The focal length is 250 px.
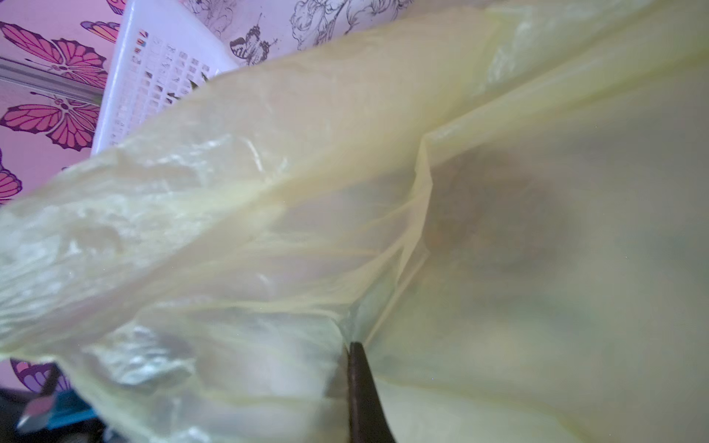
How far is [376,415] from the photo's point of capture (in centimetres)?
6.3

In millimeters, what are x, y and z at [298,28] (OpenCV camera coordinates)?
(-59, -206, 292)

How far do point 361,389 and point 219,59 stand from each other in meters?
0.39

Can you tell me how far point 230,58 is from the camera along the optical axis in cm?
34.4

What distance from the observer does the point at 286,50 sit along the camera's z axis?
30.1 cm

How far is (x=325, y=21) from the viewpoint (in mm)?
272

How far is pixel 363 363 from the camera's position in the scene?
0.08 m

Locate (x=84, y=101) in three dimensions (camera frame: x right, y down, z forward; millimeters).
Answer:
(-675, -276, 636)

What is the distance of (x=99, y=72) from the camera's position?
592 mm

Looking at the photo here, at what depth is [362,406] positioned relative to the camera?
0.07m

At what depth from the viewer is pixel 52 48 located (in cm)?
51.5

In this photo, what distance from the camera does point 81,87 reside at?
61.9cm

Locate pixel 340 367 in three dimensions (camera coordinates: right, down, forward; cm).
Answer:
(-0.3, 4.5, 8.0)
